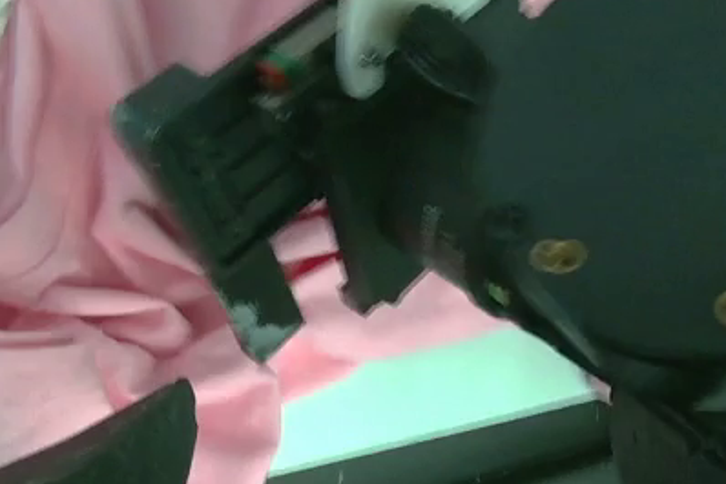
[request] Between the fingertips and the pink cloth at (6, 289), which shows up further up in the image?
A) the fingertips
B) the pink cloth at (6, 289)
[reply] B
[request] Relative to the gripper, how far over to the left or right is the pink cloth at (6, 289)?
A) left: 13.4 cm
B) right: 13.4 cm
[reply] A
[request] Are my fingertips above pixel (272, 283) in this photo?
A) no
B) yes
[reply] A
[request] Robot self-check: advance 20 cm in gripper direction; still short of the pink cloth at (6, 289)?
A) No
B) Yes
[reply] A
